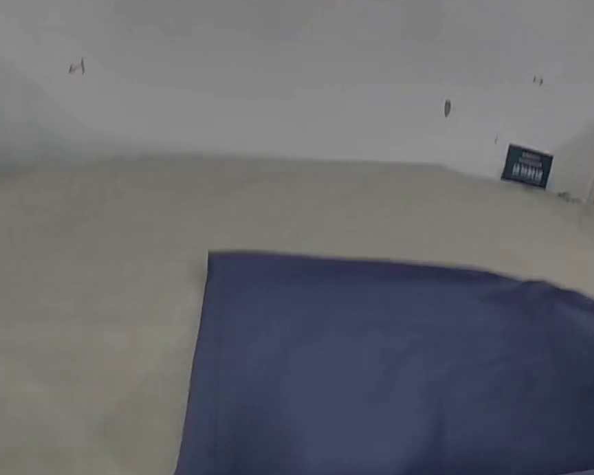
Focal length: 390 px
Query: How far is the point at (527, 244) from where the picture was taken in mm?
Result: 637
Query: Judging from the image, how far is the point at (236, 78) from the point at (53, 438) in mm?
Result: 928
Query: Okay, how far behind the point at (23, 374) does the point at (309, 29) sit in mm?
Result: 646
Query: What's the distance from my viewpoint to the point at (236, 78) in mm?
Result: 967
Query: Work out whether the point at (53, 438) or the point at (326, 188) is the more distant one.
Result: point at (326, 188)
